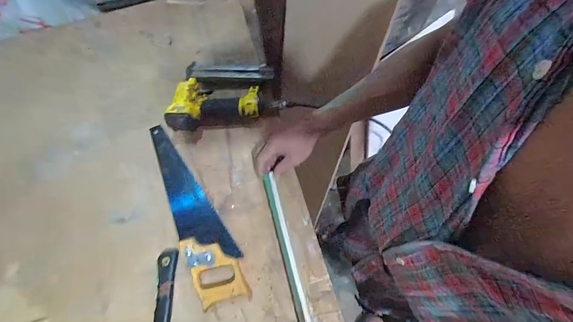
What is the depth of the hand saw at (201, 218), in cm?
56.8
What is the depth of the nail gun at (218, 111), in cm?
62.9
